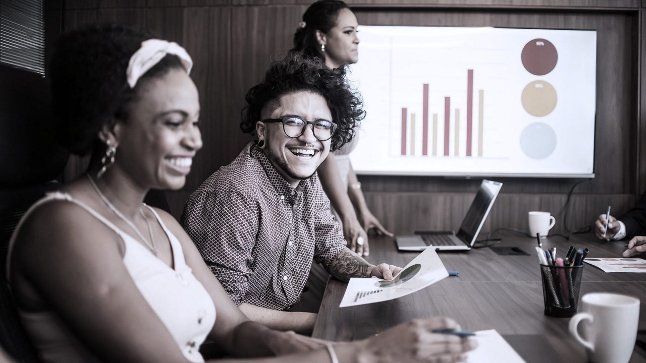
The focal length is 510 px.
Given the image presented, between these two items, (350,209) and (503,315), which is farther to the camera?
(350,209)

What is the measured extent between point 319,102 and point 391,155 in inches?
46.8

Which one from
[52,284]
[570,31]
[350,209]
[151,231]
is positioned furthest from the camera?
[570,31]

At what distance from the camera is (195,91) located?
95 cm

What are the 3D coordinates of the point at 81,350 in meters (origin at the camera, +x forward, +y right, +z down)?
(0.83, -0.40, 0.28)

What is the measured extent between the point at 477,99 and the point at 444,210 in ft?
2.07

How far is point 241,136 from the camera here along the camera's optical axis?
2.78 m

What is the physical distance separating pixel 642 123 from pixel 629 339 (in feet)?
7.46

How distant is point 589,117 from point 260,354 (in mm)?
2420

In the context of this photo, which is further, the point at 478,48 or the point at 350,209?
the point at 478,48

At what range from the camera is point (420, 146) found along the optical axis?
2760 millimetres

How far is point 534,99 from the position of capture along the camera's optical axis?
2727 millimetres

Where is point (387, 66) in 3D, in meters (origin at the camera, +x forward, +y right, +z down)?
(2.74, 0.35, -0.63)

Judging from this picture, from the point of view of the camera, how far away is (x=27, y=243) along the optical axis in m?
0.77

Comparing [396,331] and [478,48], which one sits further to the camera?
[478,48]

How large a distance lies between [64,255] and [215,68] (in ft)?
7.02

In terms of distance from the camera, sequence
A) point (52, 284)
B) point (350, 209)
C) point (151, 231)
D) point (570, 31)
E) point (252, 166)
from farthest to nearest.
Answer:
point (570, 31) → point (350, 209) → point (252, 166) → point (151, 231) → point (52, 284)

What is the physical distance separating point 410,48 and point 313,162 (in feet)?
4.55

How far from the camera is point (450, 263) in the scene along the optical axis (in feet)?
5.71

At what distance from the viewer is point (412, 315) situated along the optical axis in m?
1.13

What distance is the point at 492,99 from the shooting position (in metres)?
2.73

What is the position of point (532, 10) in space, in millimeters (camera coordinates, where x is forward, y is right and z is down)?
(2697, 1117, -912)

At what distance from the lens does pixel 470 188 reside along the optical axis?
2812 millimetres
